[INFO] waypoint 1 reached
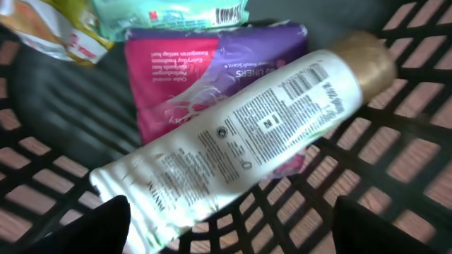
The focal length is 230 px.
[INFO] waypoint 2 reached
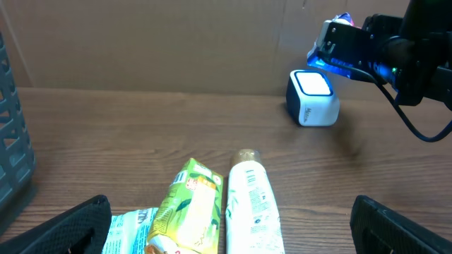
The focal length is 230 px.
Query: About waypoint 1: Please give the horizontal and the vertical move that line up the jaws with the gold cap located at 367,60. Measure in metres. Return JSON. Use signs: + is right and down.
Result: {"right_m": 0.085, "down_m": -0.049}
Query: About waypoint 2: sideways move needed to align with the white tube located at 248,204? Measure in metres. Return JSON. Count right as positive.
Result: {"right_m": 0.026}
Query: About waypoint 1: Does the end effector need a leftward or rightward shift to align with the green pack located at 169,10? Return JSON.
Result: {"value": "left"}
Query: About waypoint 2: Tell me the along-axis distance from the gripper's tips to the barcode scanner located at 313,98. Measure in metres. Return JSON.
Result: {"value_m": 0.386}
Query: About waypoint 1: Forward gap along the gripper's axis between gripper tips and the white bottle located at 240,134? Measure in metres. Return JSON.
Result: {"value_m": 0.056}
